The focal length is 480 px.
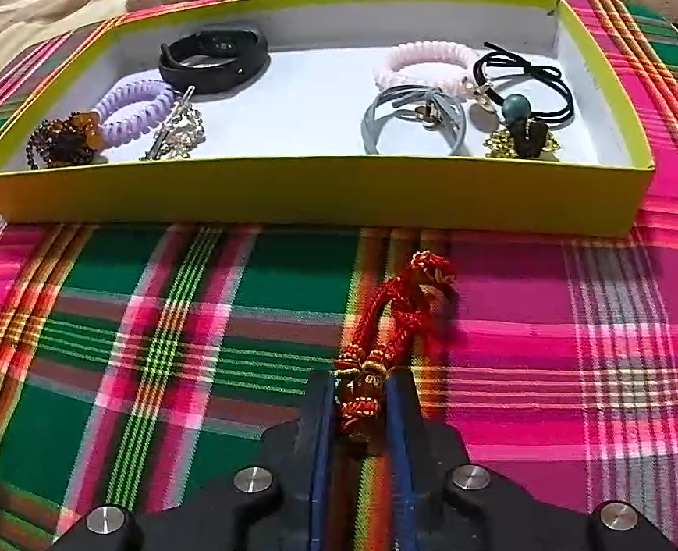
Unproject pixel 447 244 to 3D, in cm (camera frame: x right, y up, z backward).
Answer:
(3.6, 1.0, -15.9)

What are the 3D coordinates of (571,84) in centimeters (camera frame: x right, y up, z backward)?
(11.7, 9.6, -20.8)

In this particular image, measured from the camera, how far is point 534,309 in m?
0.139

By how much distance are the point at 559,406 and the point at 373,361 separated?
54 mm

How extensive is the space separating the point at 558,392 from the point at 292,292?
8.7 centimetres

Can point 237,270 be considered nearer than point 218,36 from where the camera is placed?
Yes

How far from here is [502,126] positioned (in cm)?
19.2

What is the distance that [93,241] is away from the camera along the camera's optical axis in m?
0.182

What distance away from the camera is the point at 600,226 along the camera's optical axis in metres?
0.147

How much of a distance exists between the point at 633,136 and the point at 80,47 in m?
0.412

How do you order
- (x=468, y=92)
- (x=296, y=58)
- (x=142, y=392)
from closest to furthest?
(x=142, y=392) → (x=468, y=92) → (x=296, y=58)

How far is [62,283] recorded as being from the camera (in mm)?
170

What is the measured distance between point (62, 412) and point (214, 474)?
0.061 m

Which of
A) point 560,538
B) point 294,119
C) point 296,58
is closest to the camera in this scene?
point 560,538

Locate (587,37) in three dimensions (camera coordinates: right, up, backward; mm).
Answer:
(116, 111, -183)

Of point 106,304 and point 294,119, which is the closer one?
point 106,304

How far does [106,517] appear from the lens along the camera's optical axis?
0.066 m

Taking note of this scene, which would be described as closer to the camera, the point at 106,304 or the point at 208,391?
the point at 208,391

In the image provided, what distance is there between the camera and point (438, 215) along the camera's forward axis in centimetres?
15.7

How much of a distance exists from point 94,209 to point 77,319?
49mm

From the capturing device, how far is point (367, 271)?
15.6 cm

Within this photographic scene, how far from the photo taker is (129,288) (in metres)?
0.164
